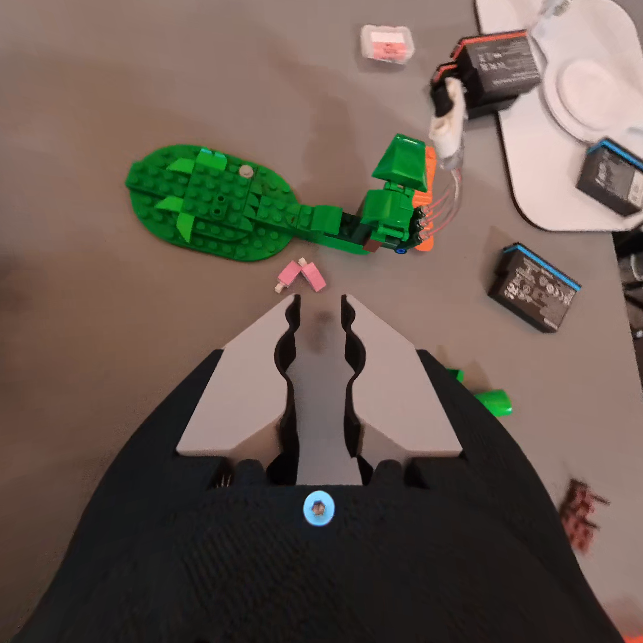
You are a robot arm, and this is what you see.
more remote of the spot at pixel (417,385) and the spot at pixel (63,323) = spot at pixel (63,323)
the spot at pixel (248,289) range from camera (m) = 0.162
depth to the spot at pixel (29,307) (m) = 0.141
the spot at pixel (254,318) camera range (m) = 0.160
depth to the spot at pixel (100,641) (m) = 0.037
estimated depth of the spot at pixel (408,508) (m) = 0.050
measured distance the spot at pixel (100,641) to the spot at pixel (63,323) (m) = 0.156
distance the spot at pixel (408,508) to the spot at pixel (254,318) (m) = 0.129
